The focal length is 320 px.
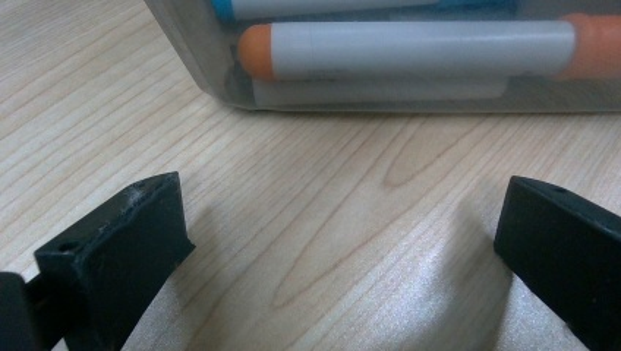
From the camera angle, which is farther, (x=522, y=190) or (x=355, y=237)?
(x=355, y=237)

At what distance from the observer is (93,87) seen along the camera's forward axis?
0.12m

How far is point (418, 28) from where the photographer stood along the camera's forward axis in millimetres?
87

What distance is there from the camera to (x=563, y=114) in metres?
0.12

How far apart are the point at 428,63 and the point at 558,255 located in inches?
2.29

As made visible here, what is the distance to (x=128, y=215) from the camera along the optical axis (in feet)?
0.21

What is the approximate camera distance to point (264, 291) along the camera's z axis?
3.58 inches

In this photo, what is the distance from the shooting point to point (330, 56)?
0.09 m

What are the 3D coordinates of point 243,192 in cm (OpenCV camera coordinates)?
(-2.2, 0.5, 10.4)

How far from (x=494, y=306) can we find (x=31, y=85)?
17.6 cm

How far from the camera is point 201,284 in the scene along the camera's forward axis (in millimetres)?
92

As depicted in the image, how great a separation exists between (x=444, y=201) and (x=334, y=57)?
0.187ft

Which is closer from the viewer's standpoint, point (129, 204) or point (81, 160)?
point (129, 204)

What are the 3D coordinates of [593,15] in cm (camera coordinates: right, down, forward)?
(7.3, -4.2, 8.2)

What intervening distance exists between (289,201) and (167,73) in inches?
2.81

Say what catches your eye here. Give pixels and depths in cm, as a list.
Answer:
- orange-capped marker (409,48): 8.9 cm

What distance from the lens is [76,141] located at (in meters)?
0.11

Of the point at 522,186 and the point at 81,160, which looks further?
the point at 81,160
